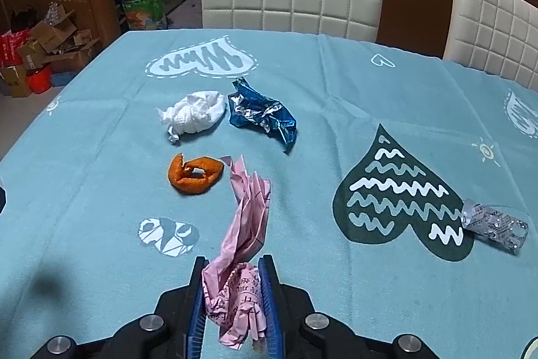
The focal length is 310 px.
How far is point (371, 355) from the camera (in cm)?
6.5
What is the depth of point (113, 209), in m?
0.255
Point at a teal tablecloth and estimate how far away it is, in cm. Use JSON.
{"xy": [332, 297], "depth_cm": 19.7}
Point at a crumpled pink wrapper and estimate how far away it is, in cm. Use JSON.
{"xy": [243, 243], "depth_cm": 11.3}
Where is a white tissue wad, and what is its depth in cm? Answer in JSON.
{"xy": [195, 112], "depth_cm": 29.7}
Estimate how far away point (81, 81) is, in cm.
42.1
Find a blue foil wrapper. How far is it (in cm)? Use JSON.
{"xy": [262, 114], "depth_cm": 29.9}
